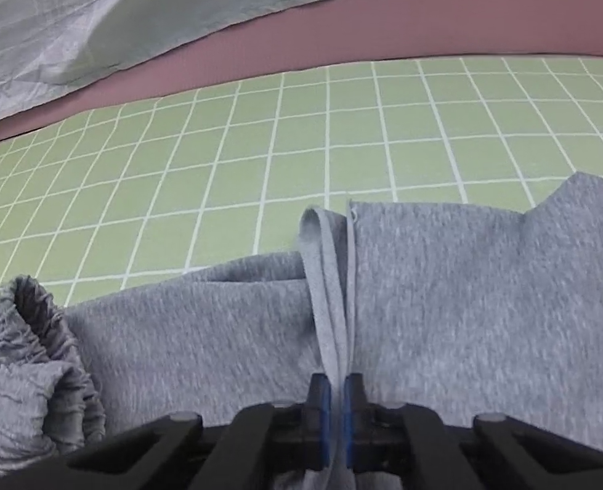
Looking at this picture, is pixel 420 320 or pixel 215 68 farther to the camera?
pixel 215 68

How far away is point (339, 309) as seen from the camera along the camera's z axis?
173 mm

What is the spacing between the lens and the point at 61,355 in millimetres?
174

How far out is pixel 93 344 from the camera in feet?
0.624

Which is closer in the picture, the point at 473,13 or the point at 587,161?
the point at 587,161

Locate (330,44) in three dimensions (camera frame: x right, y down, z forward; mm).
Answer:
(22, -173, 369)

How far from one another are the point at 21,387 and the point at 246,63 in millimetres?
322

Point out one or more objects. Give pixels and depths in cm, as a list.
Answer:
- hem (330, 299): 18.0 cm
- cuff (34, 330): 18.0 cm

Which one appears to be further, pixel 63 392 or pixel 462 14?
pixel 462 14

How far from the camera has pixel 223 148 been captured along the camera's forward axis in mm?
315

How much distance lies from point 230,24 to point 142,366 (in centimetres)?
30.7

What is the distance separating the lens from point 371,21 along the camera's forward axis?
1.172 ft

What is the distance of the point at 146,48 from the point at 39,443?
1.154ft

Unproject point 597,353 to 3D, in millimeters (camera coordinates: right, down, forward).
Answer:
(108, 39, 140)

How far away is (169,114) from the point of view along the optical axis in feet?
1.208

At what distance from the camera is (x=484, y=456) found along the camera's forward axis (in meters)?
0.076

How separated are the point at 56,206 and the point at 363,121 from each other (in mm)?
234

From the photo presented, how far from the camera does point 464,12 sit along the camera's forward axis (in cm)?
34.4
